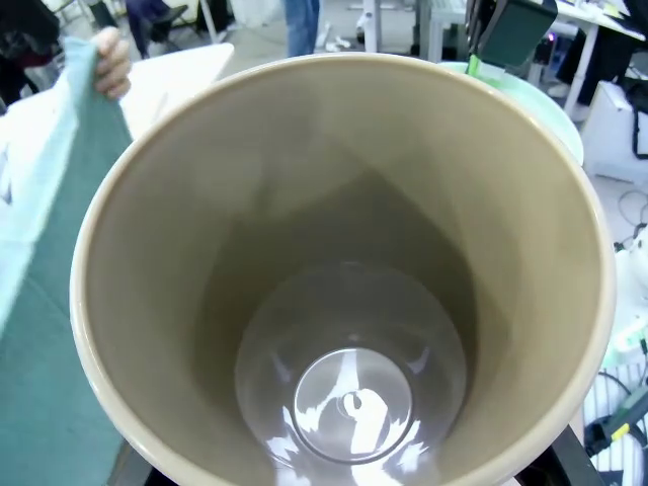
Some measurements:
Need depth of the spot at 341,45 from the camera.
182.6 cm
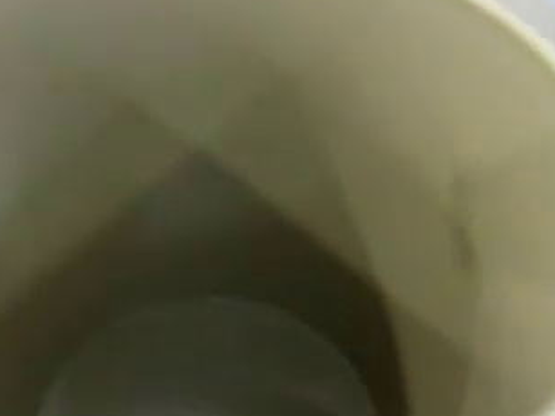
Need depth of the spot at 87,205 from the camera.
12.5 cm
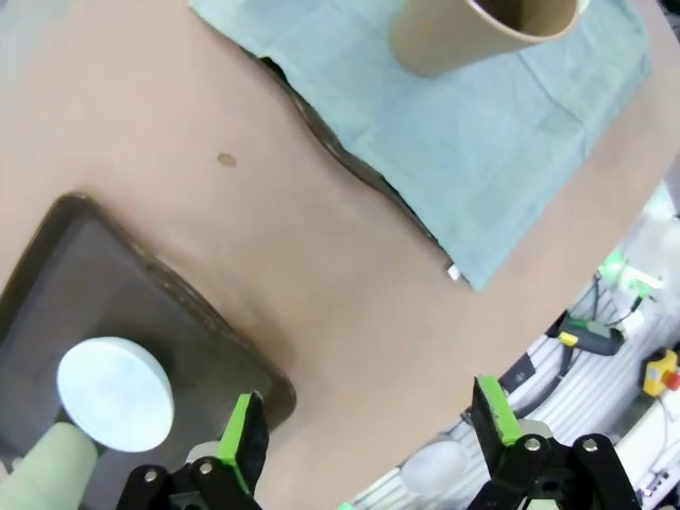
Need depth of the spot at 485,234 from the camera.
32.3 cm
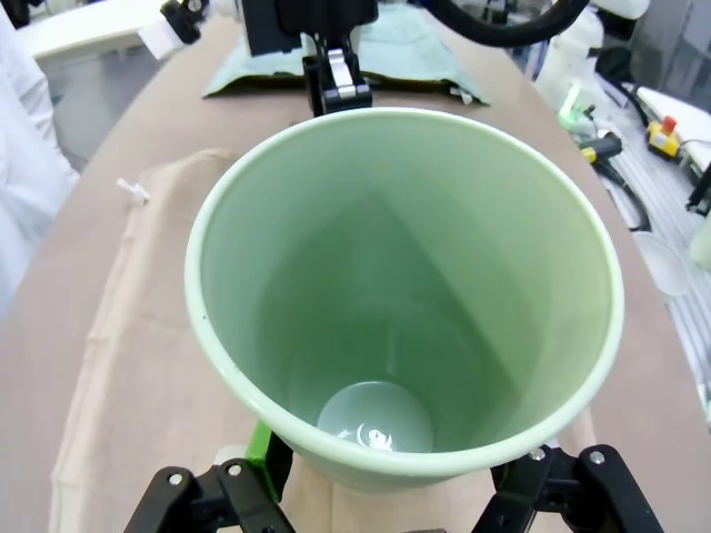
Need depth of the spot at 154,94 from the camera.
48.7 cm
